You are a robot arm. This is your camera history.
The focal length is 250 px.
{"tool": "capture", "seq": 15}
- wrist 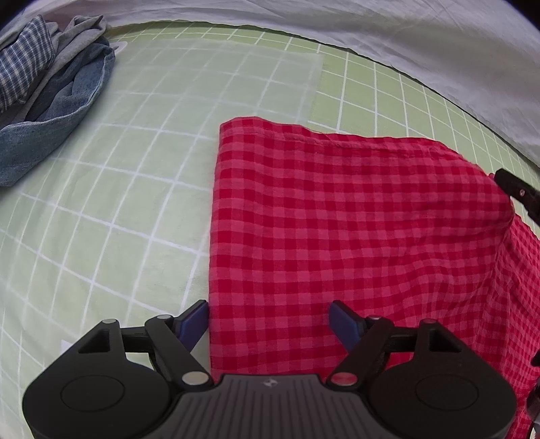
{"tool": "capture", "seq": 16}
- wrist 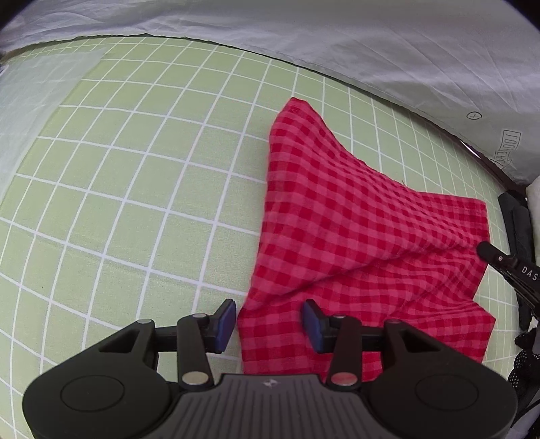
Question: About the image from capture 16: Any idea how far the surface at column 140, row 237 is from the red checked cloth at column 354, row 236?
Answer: 16.3 centimetres.

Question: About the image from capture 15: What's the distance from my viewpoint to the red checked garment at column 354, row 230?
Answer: 17.9 centimetres.

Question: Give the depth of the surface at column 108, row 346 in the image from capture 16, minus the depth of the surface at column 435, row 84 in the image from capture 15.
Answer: -18.4 centimetres.

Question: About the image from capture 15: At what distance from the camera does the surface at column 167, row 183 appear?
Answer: 18.3 centimetres.

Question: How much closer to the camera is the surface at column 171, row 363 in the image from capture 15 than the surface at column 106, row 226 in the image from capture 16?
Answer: 10.0 centimetres.

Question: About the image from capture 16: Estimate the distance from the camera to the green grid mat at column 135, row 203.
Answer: 17.7 centimetres.

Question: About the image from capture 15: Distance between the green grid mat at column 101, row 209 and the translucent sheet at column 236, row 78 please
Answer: 18.6 centimetres.

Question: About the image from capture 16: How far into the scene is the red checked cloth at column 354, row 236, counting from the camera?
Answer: 18.6 centimetres.

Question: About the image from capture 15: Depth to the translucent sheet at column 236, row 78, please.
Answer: 22.2 centimetres.

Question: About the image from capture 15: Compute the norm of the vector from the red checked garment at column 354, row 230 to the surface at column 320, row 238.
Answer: 2.8 centimetres.

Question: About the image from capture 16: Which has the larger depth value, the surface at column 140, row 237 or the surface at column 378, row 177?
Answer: The surface at column 378, row 177.

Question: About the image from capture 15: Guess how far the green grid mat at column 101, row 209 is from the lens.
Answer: 17.2 centimetres.

